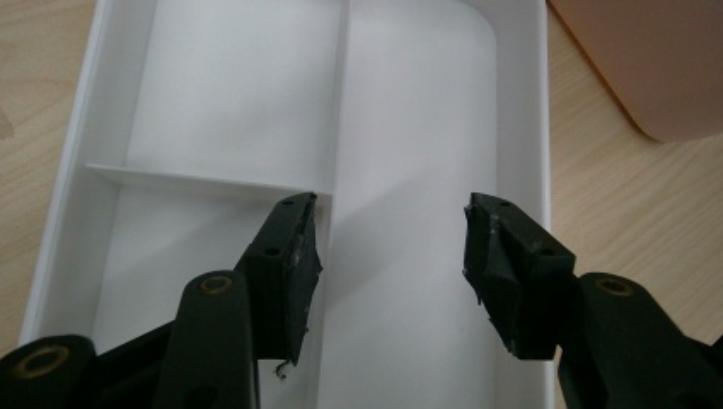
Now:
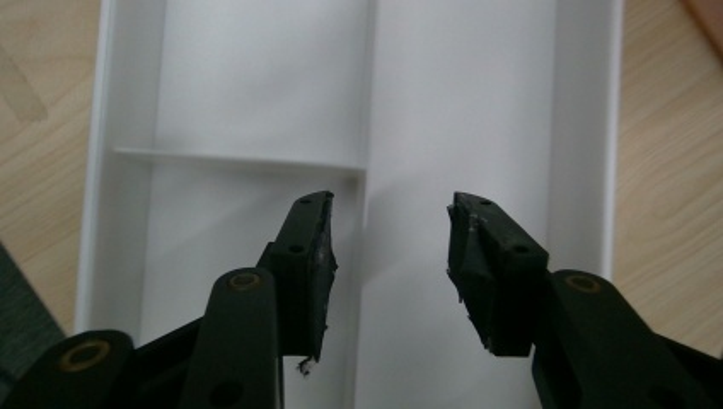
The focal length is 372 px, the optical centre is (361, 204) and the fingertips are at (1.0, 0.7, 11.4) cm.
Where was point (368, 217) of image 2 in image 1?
[334, 239]
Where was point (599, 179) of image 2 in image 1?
[538, 215]
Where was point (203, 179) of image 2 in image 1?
[171, 202]
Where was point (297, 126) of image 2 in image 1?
[268, 155]
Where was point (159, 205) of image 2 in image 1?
[123, 224]
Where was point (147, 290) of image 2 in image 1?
[102, 309]
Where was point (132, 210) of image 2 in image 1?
[95, 227]
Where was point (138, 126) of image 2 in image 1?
[111, 147]
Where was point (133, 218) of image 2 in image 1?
[96, 236]
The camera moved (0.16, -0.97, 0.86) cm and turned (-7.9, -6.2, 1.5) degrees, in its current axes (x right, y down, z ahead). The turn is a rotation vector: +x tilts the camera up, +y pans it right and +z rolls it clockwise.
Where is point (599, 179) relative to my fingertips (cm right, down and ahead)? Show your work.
Same point in image 1: (538, 215)
Lens distortion: small
Corrected for the turn = (538, 215) rotated by (7.9, 6.2, -1.5) degrees = (591, 157)
Disparity in y = 157 − 179 = -22 px
Pixels from centre = 157 − 204 = -47 px
Depth = (focal length × move down − pixels from centre × move ahead) / disparity = (372 × (-0.97) − (-47) × 0.86) / (-22) = (-360.84 − (-40.42)) / (-22) = -320.42 / (-22) = 14.6 cm
Right of the camera = (x − centre x) × depth / focal length = (599 − 361) × 14.6 / 372 = 9.3 cm
Down from the camera = (y − centre y) × depth / focal length = (179 − 204) × 14.6 / 372 = -1.0 cm
Offset = (right, down, depth) − fingertips = (9.3, -1.0, 14.6) − (1.0, 0.7, 11.4) = (8.3, -1.7, 3.2) cm
If I closed now, would that point be between the fingertips? no
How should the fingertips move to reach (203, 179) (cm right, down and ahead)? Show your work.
Same point in image 1: (171, 202)
Lens distortion: small
Corrected for the turn = (171, 202) rotated by (7.9, 6.2, -1.5) degrees = (217, 156)
Disparity in y = 156 − 179 = -23 px
Pixels from centre = 156 − 204 = -48 px
Depth = (focal length × move down − pixels from centre × move ahead) / disparity = (372 × (-0.97) − (-48) × 0.86) / (-23) = (-360.84 − (-41.28)) / (-23) = -319.56 / (-23) = 13.9 cm
Right of the camera = (x − centre x) × depth / focal length = (203 − 361) × 13.9 / 372 = -5.9 cm
Down from the camera = (y − centre y) × depth / focal length = (179 − 204) × 13.9 / 372 = -0.9 cm
Offset = (right, down, depth) − fingertips = (-5.9, -0.9, 13.9) − (1.0, 0.7, 11.4) = (-6.9, -1.6, 2.5) cm
If I closed now, would that point be between the fingertips? no
